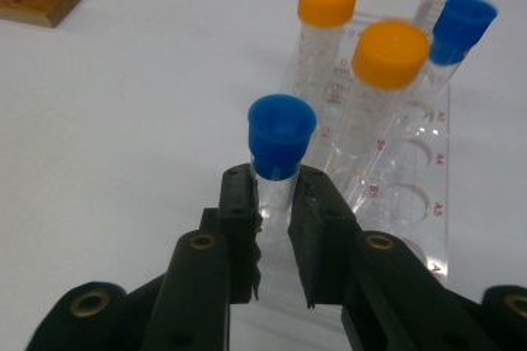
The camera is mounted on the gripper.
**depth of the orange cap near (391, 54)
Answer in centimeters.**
9.3 centimeters.

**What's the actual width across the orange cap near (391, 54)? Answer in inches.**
0.8 inches.

